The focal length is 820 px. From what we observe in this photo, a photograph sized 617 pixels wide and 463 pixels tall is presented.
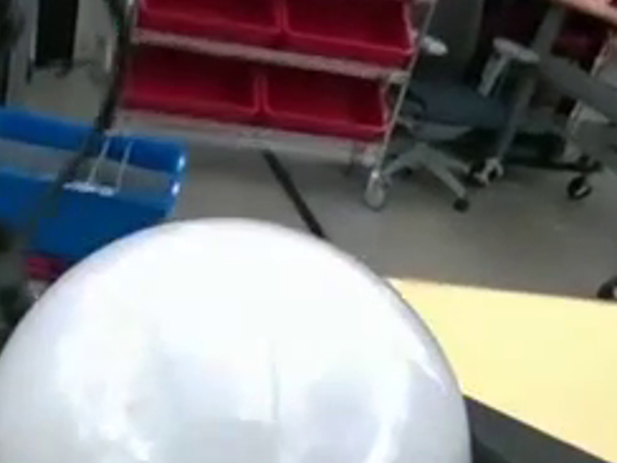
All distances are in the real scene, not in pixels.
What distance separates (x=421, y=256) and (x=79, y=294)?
124.55 inches

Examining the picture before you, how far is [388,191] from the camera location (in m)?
3.71

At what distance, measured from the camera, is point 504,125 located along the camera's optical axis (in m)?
3.87

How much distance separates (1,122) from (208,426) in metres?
2.18

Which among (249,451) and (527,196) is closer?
(249,451)

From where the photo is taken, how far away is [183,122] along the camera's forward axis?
10.876 feet

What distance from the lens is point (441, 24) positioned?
11.918 ft

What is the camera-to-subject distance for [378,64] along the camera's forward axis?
3409 millimetres

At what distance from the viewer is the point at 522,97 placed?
392.2cm

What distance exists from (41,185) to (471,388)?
49.43 inches

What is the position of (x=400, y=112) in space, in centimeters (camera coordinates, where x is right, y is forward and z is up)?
(36.0, 364.2, 49.8)

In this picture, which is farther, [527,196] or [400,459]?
[527,196]

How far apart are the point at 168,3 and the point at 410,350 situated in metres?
3.27

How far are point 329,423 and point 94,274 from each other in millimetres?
30

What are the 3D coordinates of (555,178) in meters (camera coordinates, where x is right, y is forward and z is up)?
(1.161, 4.374, 0.253)

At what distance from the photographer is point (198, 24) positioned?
316.9 centimetres

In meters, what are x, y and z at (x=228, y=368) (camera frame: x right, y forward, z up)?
(-0.008, 0.079, -0.013)

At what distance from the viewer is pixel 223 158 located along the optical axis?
3624 mm

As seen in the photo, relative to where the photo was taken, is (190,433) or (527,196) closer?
(190,433)

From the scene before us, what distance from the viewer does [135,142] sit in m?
2.21

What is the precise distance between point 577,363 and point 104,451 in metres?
1.04
